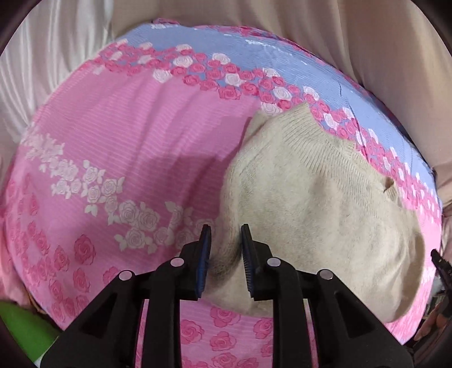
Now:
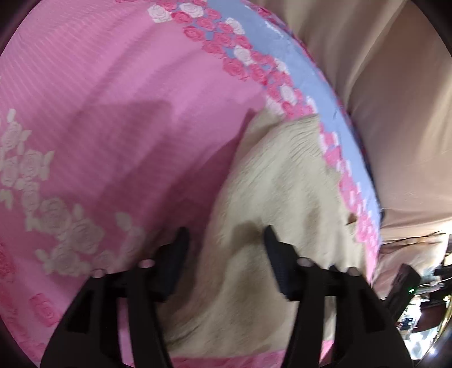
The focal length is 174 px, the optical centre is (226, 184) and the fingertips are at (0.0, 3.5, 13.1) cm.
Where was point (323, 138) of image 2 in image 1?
[331, 117]
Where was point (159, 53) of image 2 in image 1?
[172, 104]
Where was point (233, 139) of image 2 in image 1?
[238, 143]
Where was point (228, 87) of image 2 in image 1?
[226, 109]
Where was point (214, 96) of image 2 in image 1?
[217, 119]
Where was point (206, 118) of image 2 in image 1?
[214, 135]
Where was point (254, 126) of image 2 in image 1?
[251, 128]
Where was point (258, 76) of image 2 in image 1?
[250, 90]
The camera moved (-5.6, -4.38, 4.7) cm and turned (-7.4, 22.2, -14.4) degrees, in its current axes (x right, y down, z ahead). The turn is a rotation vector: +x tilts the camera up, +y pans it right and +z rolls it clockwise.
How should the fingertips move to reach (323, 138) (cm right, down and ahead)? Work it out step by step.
Match in image 1: (331, 117)
Lens distortion: too large to triangulate
Depth by eye ≈ 26.6 cm
Right of the camera ≈ 17.2 cm
Down from the camera ≈ -8.0 cm
Offset = (right, down, depth) - fingertips = (17.2, -8.0, 26.6) - (0.0, 3.5, 13.1) = (17.2, -11.5, 13.5) cm
Is that point where the fingertips would close? no
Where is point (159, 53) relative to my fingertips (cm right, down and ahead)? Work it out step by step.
Match in image 1: (172, 104)
Lens distortion: too large to triangulate
Depth by eye ≈ 11.7 cm
Right of the camera ≈ -6.1 cm
Down from the camera ≈ -11.9 cm
Offset = (right, down, depth) - fingertips = (-6.1, -11.9, 11.7) - (0.0, 3.5, 13.1) = (-6.1, -15.4, -1.4) cm
Is that point where the fingertips would close? no
